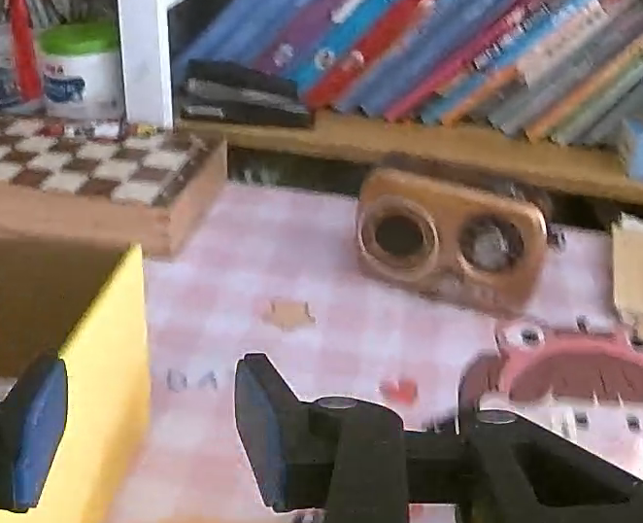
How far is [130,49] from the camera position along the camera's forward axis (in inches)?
24.40

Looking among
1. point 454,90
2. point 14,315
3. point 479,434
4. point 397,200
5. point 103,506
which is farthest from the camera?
point 454,90

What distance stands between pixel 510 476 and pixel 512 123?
658mm

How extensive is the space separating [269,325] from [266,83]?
0.925ft

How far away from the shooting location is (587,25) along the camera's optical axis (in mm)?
631

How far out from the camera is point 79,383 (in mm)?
286

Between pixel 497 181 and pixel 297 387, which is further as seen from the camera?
pixel 497 181

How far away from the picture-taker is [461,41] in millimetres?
660

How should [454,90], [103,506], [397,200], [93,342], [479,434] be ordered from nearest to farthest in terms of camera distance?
[479,434]
[93,342]
[103,506]
[397,200]
[454,90]

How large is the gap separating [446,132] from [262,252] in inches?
9.59

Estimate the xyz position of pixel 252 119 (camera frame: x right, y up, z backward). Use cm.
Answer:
(-6.5, 13.5, -68.2)

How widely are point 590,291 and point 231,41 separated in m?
0.411

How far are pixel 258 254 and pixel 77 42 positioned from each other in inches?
13.30

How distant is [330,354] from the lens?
47.2 centimetres

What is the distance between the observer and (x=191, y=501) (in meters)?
0.360

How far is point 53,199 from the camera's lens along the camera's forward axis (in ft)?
1.766

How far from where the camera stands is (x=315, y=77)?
696mm

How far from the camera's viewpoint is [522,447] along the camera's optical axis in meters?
0.088

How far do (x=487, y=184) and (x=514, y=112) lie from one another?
229 millimetres

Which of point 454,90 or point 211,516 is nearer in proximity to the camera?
point 211,516

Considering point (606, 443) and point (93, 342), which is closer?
point (93, 342)

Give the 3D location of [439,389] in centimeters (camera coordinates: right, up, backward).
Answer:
(7.6, -8.0, -45.0)

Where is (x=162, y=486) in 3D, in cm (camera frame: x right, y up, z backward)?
(-7.9, -12.0, -36.6)
